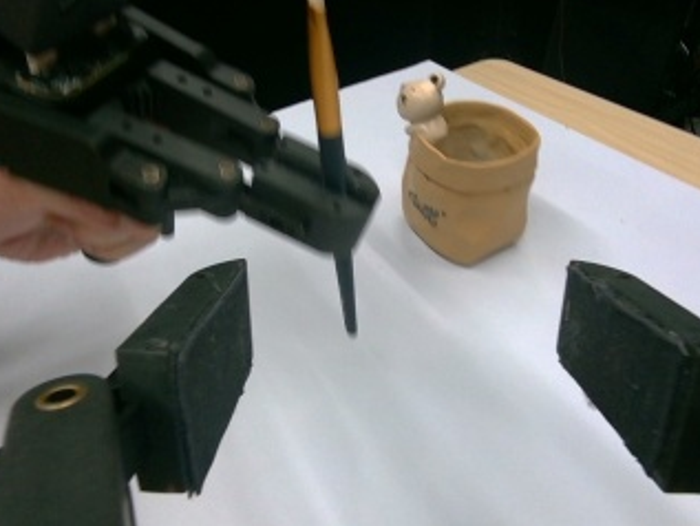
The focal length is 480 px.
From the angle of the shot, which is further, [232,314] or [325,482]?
[325,482]

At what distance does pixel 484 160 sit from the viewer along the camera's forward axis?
313 millimetres

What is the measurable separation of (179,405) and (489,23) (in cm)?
138.3

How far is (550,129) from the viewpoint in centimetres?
41.3

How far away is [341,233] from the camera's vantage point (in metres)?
0.16

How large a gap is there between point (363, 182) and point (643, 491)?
17.5 cm

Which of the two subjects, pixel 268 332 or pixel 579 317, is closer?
pixel 579 317

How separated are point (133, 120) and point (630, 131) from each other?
43.9 centimetres

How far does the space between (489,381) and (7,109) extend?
0.734 ft

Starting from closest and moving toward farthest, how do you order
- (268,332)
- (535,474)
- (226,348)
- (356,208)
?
(226,348)
(356,208)
(535,474)
(268,332)

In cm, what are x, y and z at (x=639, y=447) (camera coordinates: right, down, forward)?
(4.7, 3.0, 7.5)

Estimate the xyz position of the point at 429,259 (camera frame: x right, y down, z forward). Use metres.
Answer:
(0.052, -0.002, 0.313)

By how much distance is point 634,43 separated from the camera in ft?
4.15

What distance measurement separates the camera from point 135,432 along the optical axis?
0.218 feet

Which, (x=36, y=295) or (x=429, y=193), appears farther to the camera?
(x=36, y=295)

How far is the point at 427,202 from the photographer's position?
29.2cm

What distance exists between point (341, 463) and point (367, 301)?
9.9 cm

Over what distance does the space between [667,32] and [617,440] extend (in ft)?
4.67

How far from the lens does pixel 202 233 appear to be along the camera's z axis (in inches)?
14.20

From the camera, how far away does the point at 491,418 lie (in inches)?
9.00

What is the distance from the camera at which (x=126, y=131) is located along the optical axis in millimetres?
146

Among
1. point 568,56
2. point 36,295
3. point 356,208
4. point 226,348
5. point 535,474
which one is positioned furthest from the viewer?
point 568,56

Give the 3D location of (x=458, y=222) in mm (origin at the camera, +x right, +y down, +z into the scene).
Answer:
(64, -24, 280)
